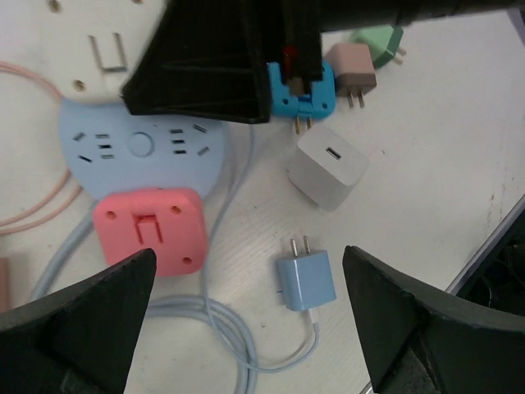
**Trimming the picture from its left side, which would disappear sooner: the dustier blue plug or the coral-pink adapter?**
The coral-pink adapter.

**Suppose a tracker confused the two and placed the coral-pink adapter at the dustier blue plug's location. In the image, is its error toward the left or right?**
Right.

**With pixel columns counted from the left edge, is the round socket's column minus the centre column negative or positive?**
Negative.

